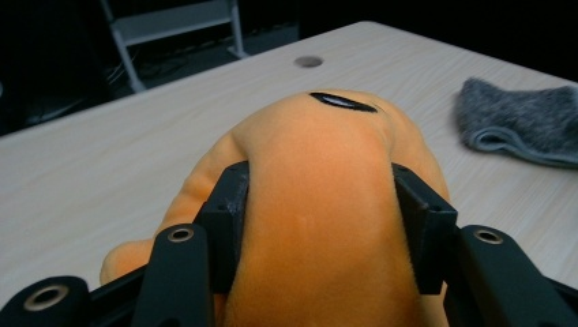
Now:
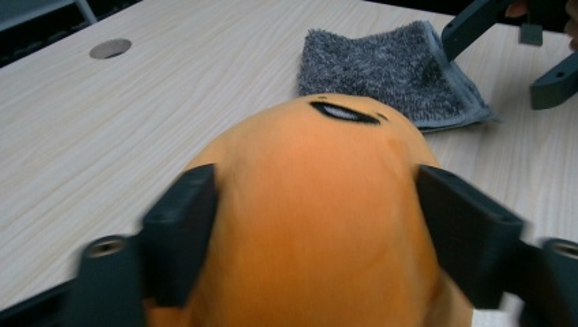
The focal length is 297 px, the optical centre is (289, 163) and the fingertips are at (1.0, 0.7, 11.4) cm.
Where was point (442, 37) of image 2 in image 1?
out of view
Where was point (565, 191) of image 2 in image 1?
out of view
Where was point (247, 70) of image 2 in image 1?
[412, 95]
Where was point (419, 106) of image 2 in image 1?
[561, 145]
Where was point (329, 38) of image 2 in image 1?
[485, 86]
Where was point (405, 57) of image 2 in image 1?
[552, 110]
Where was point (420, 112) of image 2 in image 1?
[562, 149]
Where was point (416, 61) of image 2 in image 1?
[563, 114]
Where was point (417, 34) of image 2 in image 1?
[567, 95]
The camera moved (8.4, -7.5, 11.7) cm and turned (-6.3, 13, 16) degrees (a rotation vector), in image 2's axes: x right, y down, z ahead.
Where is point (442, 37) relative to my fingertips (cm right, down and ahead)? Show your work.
Match in image 1: out of view, so can't triangulate
Depth: about 20.9 cm
Right of the camera: about 10.9 cm
Down from the camera: about -9.0 cm
From the fingertips = (right, down, depth) - fingertips = (10.9, -9.0, 20.9) - (1.0, 0.7, 11.4) = (9.9, -9.7, 9.5) cm
Would closing now pinch that exact spot? no
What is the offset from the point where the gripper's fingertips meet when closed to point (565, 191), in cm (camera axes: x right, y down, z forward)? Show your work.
Match in image 1: out of view, so can't triangulate
Depth: about 19.7 cm
Right of the camera: about 18.5 cm
Down from the camera: about 1.9 cm
From the fingertips = (right, down, depth) - fingertips = (18.5, 1.9, 19.7) - (1.0, 0.7, 11.4) = (17.5, 1.2, 8.3) cm
Would closing now pinch that exact spot? no
